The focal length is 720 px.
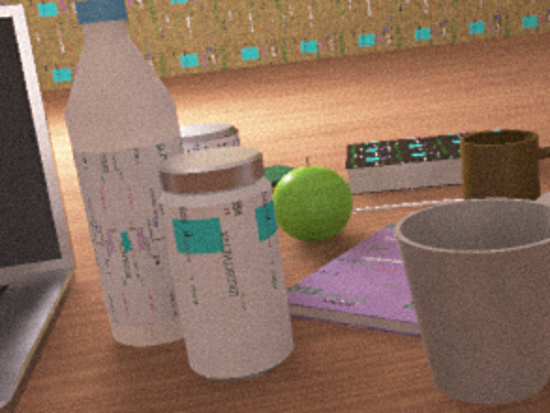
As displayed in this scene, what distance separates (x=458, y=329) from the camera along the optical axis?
0.35 metres

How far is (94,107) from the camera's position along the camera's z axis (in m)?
0.46

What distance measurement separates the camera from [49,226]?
0.64m

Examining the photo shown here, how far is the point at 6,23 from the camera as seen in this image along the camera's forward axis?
617 millimetres

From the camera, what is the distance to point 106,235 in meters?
0.48

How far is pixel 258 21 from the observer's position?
113.47 inches

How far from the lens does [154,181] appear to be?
1.535ft

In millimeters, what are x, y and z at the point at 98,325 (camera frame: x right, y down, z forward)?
(-126, 87, 539)

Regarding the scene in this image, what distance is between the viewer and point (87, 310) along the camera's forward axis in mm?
571

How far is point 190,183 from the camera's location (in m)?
0.39
